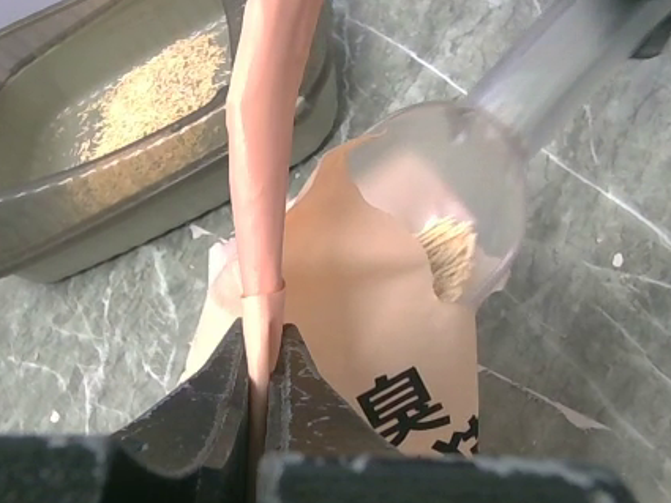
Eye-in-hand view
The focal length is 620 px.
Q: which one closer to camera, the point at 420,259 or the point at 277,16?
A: The point at 277,16.
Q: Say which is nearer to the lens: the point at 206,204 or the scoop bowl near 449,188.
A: The scoop bowl near 449,188.
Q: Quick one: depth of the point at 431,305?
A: 173 mm.
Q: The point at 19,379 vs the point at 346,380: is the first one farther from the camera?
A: Yep.
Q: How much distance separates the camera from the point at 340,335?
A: 157 mm.
